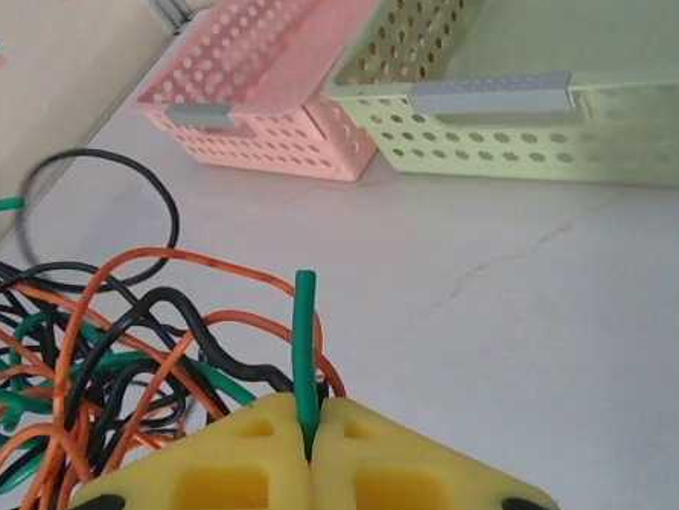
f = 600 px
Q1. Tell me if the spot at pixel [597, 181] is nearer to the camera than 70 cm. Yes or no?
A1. yes

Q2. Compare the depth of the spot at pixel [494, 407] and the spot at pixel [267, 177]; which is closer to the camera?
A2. the spot at pixel [494, 407]

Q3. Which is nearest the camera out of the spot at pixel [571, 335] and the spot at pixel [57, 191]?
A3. the spot at pixel [571, 335]

